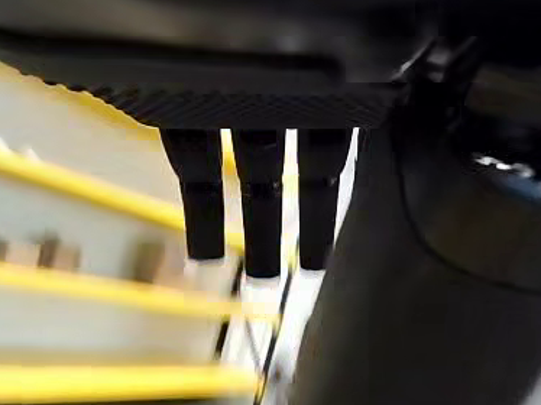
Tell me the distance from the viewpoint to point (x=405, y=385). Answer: 9.9 cm
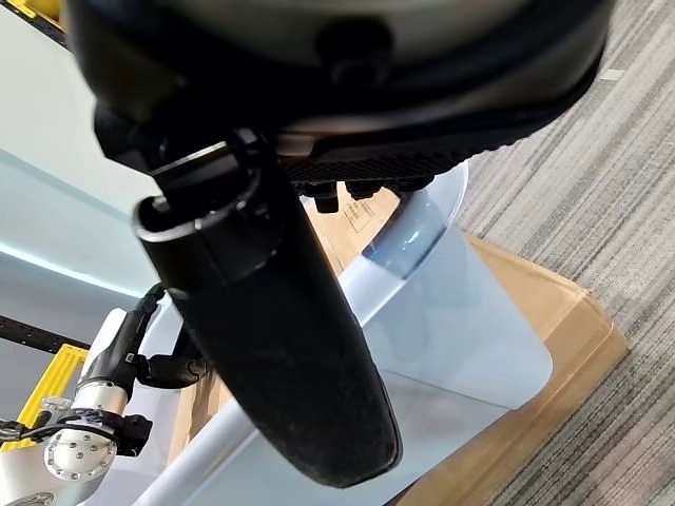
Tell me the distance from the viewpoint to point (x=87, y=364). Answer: 35.9 cm
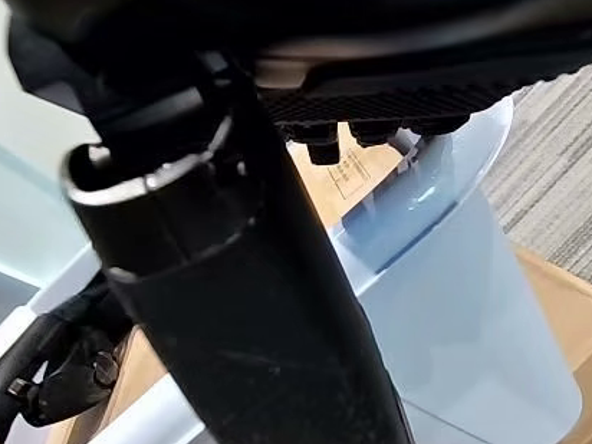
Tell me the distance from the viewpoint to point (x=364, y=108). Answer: 7.3 cm
